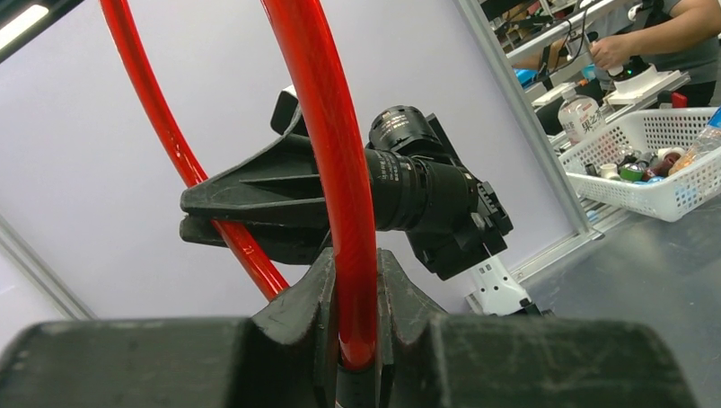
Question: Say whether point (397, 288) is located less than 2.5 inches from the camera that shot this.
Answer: Nope.

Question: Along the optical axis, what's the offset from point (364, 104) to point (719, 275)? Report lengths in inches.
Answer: -7.9 inches.

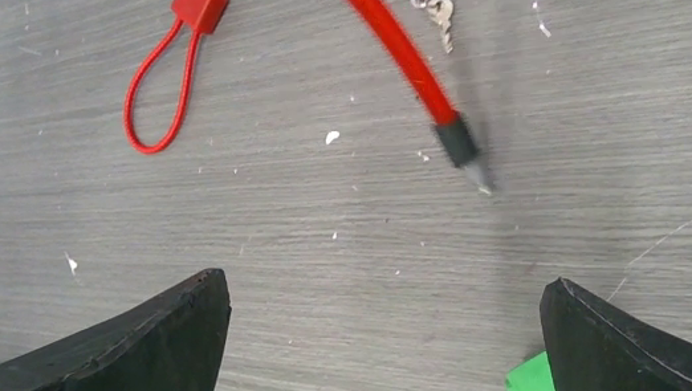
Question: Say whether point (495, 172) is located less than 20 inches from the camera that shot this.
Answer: Yep.

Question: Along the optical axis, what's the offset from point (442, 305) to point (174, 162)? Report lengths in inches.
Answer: 4.9 inches.

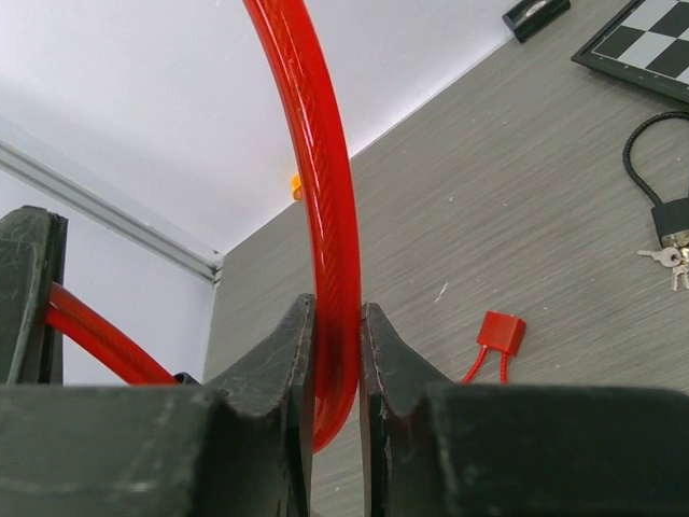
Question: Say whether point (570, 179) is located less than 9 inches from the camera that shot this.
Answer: Nope.

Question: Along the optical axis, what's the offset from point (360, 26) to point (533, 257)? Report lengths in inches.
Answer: -8.1 inches.

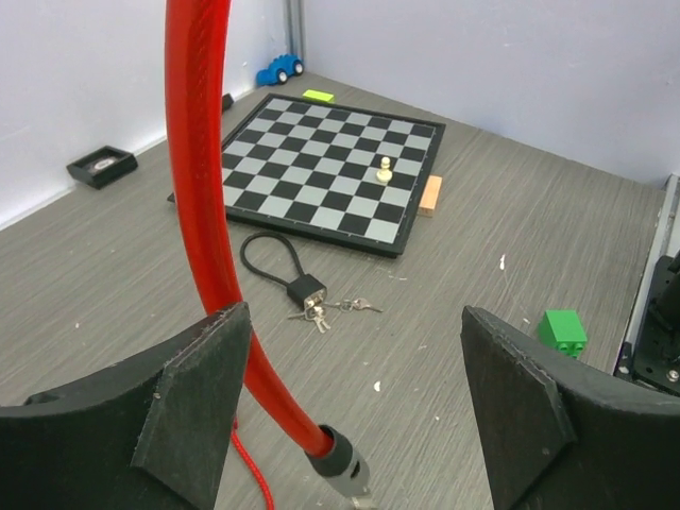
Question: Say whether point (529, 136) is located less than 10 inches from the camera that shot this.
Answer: Nope.

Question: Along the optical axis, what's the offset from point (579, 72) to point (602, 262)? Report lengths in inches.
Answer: -4.4 inches.

